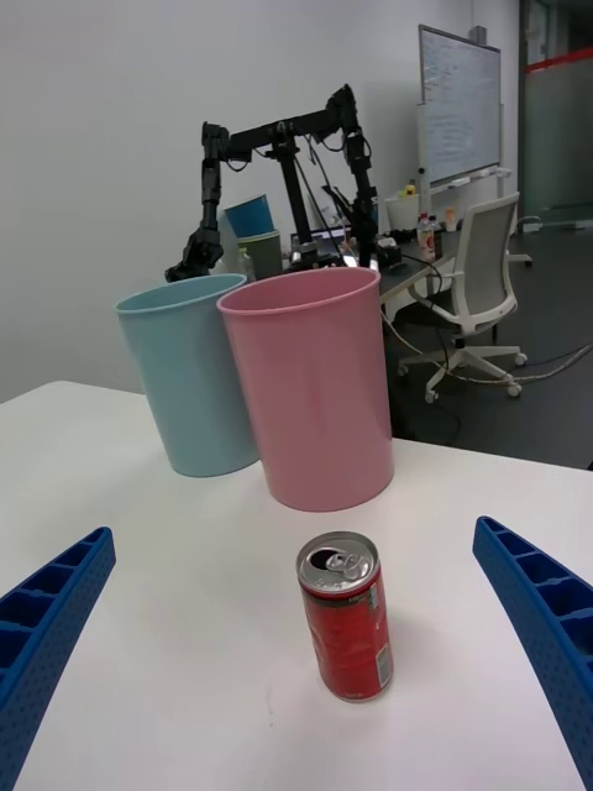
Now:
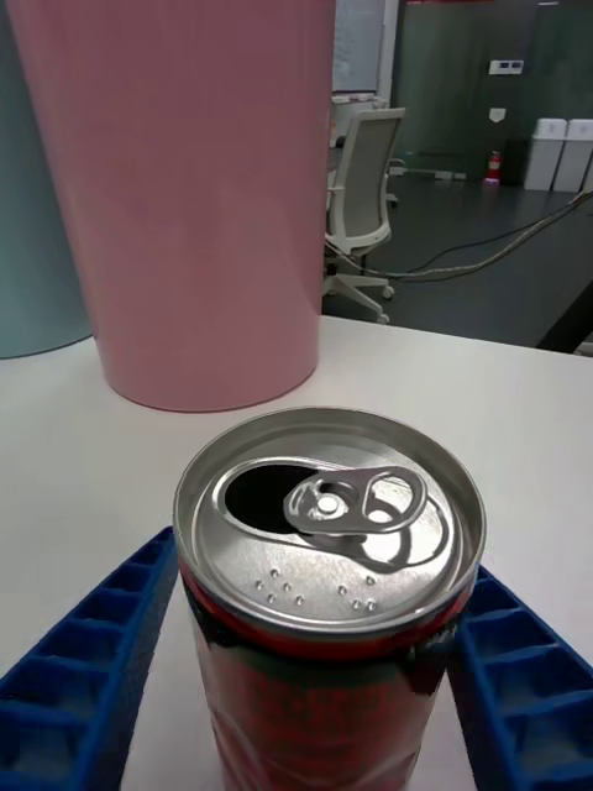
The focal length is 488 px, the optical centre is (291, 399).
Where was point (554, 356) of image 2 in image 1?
[555, 469]
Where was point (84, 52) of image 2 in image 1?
[262, 359]
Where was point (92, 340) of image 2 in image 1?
[259, 462]
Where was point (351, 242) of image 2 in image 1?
[475, 319]
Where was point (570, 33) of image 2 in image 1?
out of view
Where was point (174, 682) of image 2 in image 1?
[303, 637]
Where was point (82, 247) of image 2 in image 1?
[258, 428]
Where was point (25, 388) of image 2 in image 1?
[227, 494]
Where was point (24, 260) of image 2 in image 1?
[226, 423]
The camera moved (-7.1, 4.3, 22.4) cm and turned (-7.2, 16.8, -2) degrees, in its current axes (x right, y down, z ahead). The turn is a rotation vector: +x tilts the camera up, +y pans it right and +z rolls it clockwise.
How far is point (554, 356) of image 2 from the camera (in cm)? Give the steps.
Same point in image 1: (555, 469)
Lens distortion: small
Without the rotation = (555, 469) rotated by (7.2, -16.8, 2) degrees = (388, 409)
Shift in x = 388 − 554 = -166 px
Pixels from centre = 388 − 291 = 97 px
Depth = (focal length × move right − pixels from centre × move ahead) ÷ shift = (488 × (-7.1) − 97 × 22.4) ÷ (-166) = (-3464.8 − 2172.8) ÷ (-166) = -5637.6 ÷ (-166) = 34.0 cm
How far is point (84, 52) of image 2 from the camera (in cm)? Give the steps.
Same point in image 1: (262, 359)
Lens distortion: too large to triangulate
Estimated depth ≈ 18.9 cm
